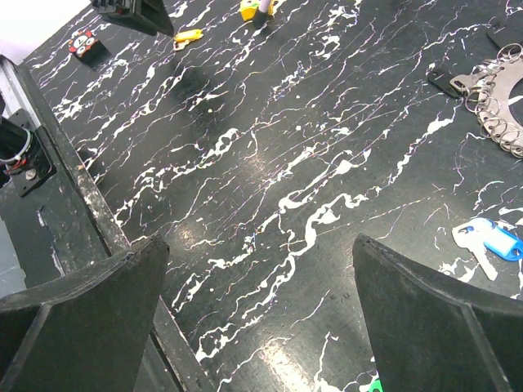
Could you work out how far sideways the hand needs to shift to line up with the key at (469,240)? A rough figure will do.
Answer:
8 inches to the right to line up with the key at (469,240).
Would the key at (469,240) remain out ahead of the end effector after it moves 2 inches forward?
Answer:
yes
